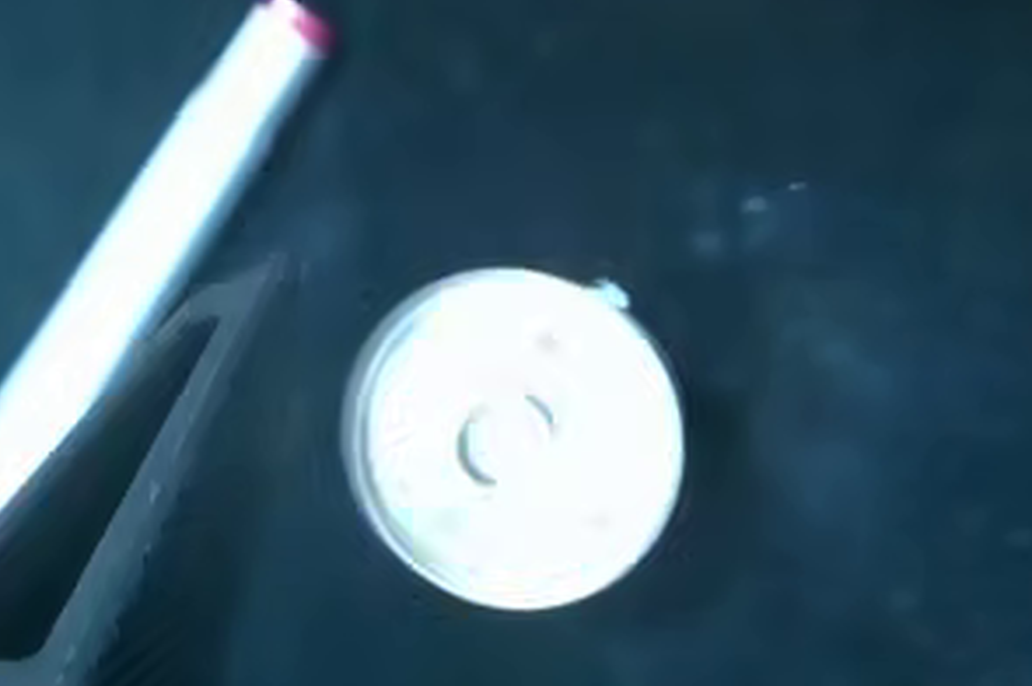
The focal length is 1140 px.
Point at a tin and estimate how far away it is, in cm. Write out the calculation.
Location: (516, 435)
Endpoints: (344, 439), (683, 439)
Apparent size = 683 - 344 = 339 px
Physical size ≈ 6.8 cm
Distance from the camera = focal length * physical size / apparent size = 1140 * 6.8 / 339 = 22.9 cm
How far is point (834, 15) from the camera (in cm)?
24.1
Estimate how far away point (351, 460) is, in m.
0.229
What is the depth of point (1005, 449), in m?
0.246
